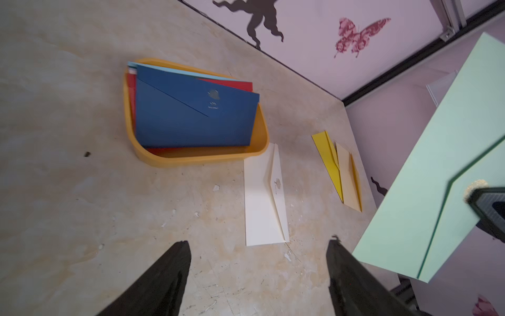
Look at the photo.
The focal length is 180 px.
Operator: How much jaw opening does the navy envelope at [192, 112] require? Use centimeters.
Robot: 10.5 cm
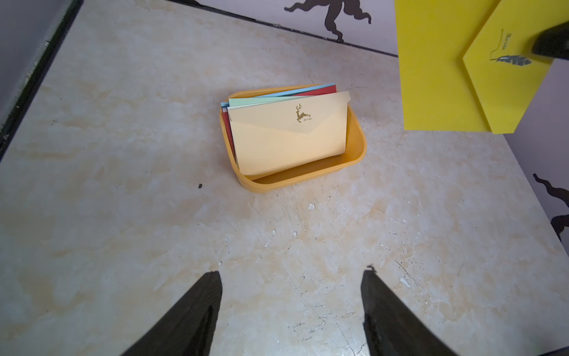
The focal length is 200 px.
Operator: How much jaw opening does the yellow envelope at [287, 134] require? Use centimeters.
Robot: 10.4 cm
